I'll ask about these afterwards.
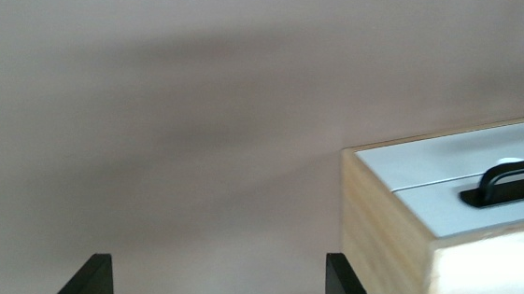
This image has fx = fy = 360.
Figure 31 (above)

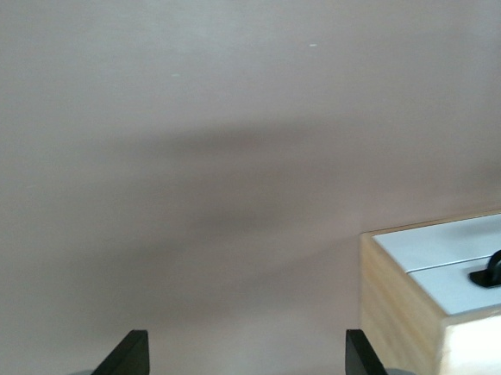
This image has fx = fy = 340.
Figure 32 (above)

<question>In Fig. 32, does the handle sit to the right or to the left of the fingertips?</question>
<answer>right</answer>
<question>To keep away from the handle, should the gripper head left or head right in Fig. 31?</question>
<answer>left</answer>
